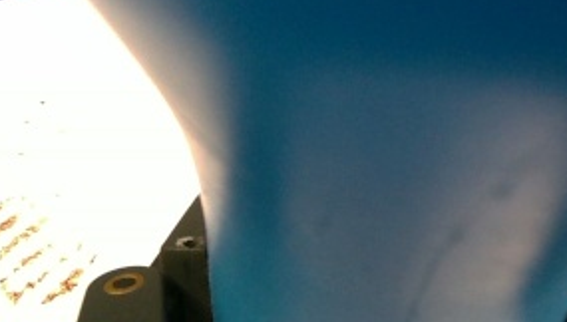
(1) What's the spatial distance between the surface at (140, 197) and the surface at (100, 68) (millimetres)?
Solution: In the real scene, the surface at (140, 197) and the surface at (100, 68) are separated by 115 millimetres, point to point.
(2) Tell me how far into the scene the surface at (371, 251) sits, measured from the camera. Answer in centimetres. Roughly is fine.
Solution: In camera coordinates, the surface at (371, 251) has a depth of 5 centimetres.
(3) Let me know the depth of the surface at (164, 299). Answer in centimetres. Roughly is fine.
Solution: Measured from the camera, the surface at (164, 299) is 7 centimetres away.
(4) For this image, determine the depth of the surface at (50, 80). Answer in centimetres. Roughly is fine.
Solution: The estimated depth of the surface at (50, 80) from the camera is 26 centimetres.
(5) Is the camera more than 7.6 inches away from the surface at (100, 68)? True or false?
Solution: true
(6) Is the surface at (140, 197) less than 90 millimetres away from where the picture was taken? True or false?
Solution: false
